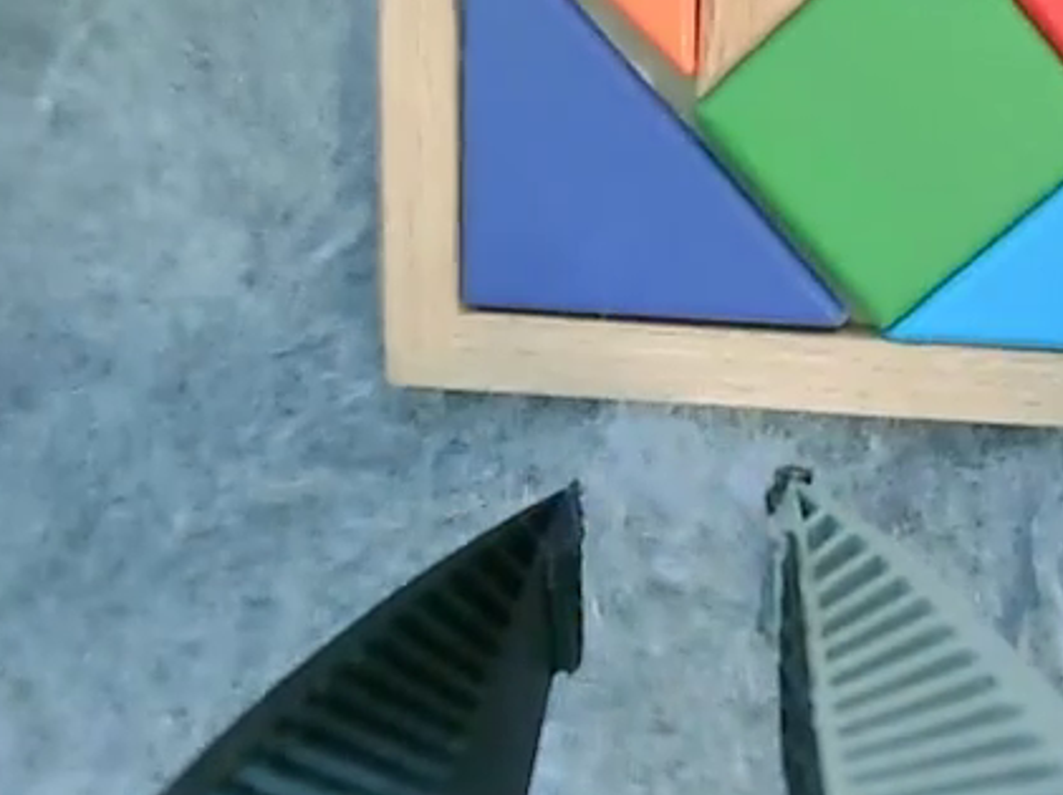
What does the green square measure across? Roughly is fine.
=> 4 centimetres
What distance separates the square wooden tray from the camera?
A) 22 centimetres
B) 9 centimetres
C) 14 centimetres
=> C)
How far back from the lens is the dark blue triangle?
A) 14 centimetres
B) 9 centimetres
=> A)
